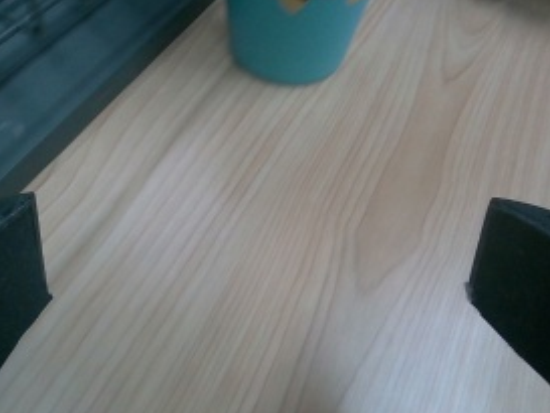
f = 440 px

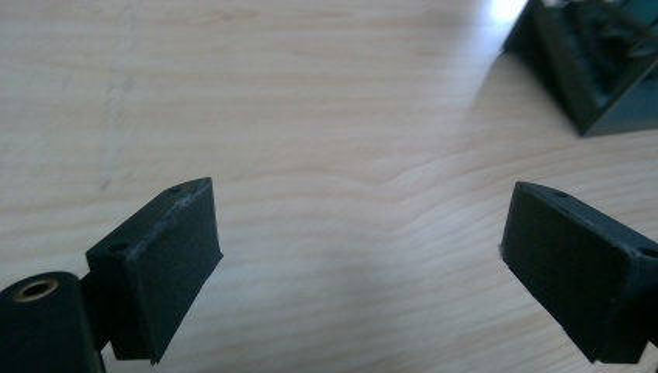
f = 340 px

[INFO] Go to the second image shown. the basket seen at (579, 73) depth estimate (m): 0.204
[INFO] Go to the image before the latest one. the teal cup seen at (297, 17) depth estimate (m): 0.176
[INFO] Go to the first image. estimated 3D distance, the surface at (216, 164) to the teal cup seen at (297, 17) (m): 0.067
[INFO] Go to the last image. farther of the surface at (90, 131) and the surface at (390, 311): surface at (90, 131)
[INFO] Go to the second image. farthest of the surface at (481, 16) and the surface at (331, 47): surface at (481, 16)
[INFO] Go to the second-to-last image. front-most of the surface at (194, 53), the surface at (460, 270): surface at (460, 270)
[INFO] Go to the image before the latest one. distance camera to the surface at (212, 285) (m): 0.152
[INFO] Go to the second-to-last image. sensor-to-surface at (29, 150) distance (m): 0.154
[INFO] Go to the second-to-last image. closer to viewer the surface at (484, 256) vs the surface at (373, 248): surface at (484, 256)
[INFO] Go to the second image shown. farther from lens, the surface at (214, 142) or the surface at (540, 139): surface at (540, 139)
